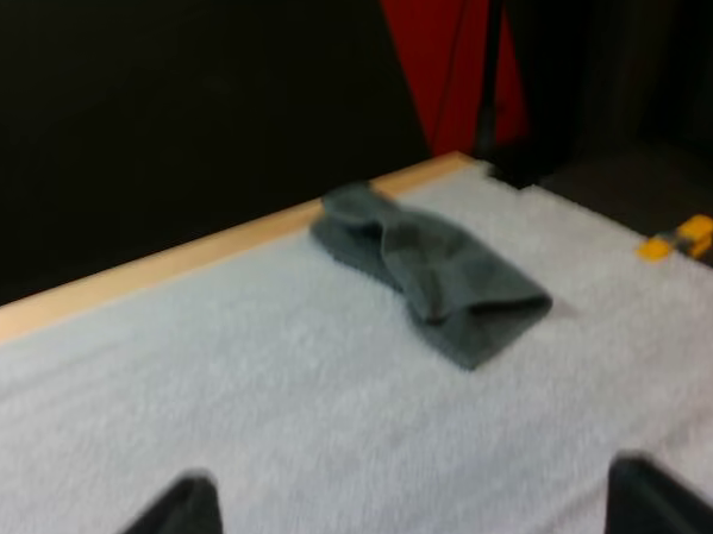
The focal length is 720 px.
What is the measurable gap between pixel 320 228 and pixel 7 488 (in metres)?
0.418

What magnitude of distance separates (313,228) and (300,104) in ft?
1.930

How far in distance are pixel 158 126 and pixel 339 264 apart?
1.844ft

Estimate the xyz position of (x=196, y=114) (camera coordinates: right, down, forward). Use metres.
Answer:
(-0.266, -0.255, 1.231)

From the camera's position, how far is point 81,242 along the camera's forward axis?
1186 millimetres

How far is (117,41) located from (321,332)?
662mm

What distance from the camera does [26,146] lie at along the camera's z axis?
108.3 cm

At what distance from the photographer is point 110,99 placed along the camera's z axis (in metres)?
1.134

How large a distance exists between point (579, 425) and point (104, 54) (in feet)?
2.936

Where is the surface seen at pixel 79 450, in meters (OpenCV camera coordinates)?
(-0.205, 0.136, 0.545)

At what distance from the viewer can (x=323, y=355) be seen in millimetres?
666

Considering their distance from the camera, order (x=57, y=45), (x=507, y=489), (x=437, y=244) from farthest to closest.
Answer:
(x=57, y=45), (x=437, y=244), (x=507, y=489)

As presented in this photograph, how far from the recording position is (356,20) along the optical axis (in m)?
1.361

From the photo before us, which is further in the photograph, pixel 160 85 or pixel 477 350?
pixel 160 85

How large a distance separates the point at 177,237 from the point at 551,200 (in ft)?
2.255

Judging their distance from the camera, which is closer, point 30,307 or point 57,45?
point 30,307

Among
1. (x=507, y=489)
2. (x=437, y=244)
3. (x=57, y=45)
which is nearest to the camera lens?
(x=507, y=489)

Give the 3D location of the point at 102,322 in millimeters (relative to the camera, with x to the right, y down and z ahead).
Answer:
(-242, 54, 704)

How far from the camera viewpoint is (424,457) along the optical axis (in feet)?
1.726

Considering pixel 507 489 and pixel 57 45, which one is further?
pixel 57 45

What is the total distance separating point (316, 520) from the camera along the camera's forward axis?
48.0cm

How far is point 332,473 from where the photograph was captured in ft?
1.685

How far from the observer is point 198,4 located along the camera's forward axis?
3.826 feet
